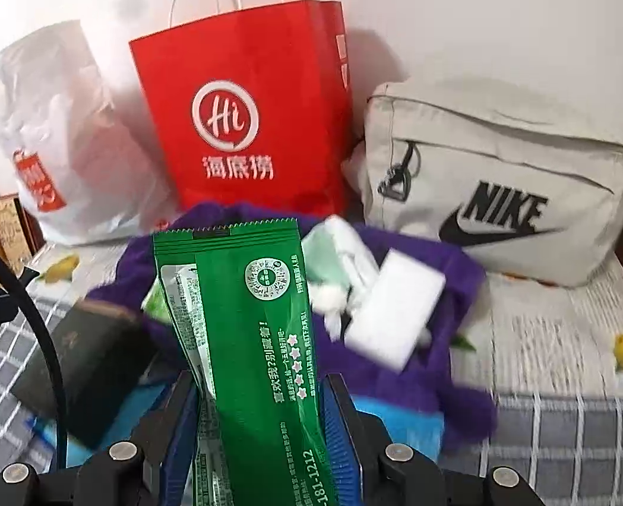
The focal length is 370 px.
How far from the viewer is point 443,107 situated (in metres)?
0.336

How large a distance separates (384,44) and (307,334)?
1.388ft

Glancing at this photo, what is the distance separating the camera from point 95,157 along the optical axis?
394 mm

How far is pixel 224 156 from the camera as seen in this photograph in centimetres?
41.3

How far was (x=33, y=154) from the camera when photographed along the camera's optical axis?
356 mm

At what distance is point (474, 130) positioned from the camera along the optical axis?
0.333m

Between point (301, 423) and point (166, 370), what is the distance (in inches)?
9.37

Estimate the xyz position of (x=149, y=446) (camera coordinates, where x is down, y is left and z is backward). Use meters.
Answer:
(0.043, 0.036, -0.068)

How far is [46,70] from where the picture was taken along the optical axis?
1.022 ft

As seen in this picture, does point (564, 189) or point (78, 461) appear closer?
point (78, 461)

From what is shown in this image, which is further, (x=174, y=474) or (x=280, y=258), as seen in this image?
(x=280, y=258)

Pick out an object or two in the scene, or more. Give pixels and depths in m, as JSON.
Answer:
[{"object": "green packet", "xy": [255, 360], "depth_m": 0.107}]

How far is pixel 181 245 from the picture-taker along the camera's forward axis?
113 millimetres

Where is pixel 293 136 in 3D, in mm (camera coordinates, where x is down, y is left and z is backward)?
(-124, 17, -373)

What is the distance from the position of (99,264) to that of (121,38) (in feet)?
1.169

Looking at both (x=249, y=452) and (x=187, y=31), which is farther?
(x=187, y=31)

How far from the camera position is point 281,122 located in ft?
1.203

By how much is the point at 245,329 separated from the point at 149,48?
39.2cm
